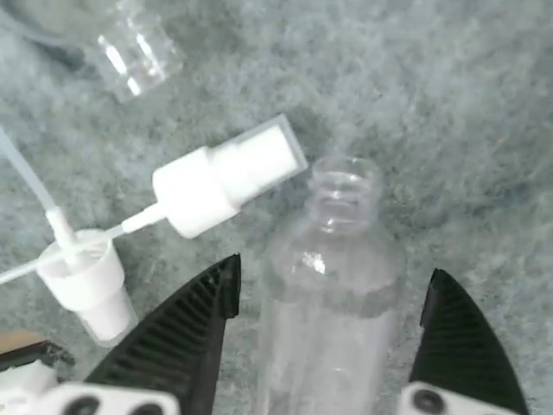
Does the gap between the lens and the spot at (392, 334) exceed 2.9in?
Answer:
Yes.
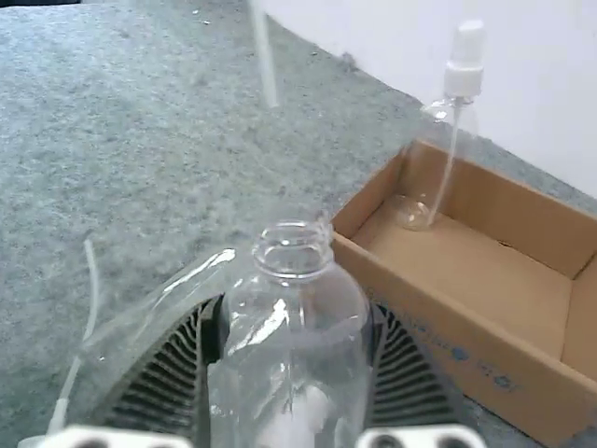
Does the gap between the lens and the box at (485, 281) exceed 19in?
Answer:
No.
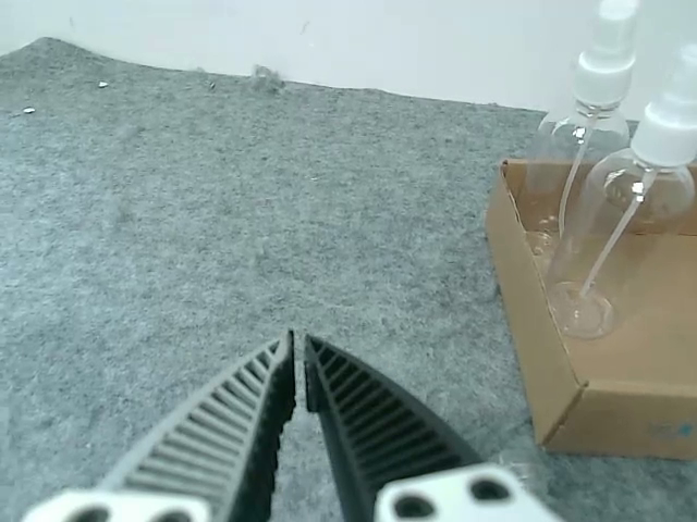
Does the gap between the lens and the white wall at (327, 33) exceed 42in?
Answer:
No.
